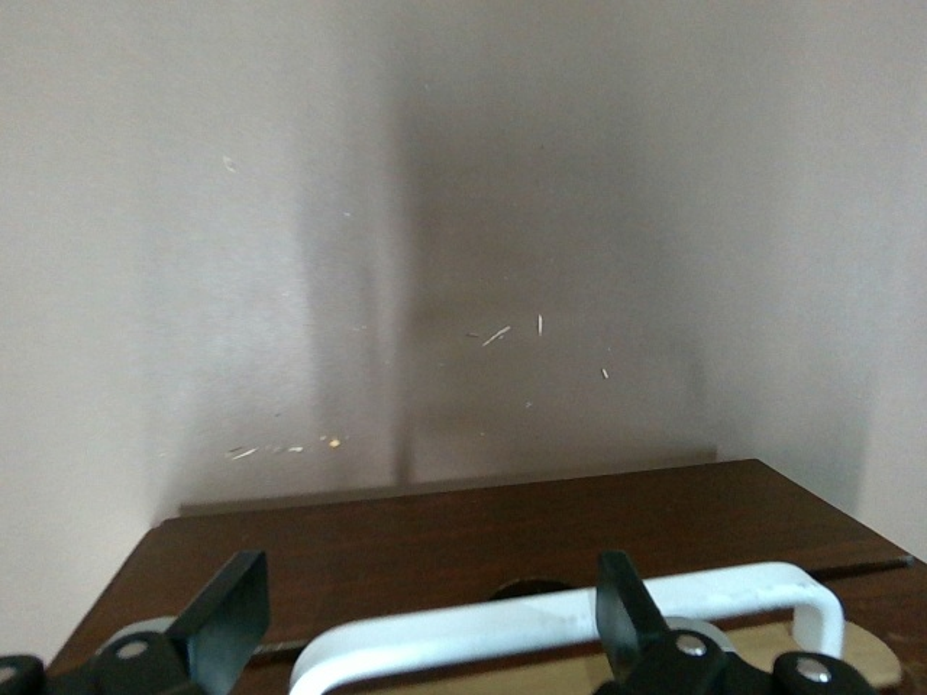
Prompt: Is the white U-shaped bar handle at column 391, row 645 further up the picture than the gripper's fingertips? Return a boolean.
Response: False

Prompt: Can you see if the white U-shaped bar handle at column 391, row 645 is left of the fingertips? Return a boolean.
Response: True

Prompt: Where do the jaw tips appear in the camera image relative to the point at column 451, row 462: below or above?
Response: Below

